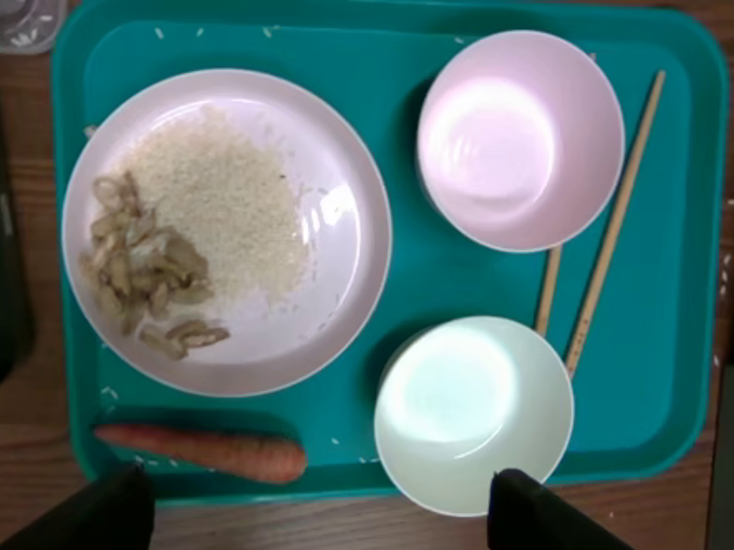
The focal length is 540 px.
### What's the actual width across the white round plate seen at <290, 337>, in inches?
It's about 7.4 in across.

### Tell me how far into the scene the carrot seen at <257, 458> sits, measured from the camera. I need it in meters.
Roughly 0.320 m.

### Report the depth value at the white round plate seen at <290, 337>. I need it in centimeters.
33.6 cm or so.

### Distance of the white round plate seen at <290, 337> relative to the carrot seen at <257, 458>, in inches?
Straight line: 3.0 in.

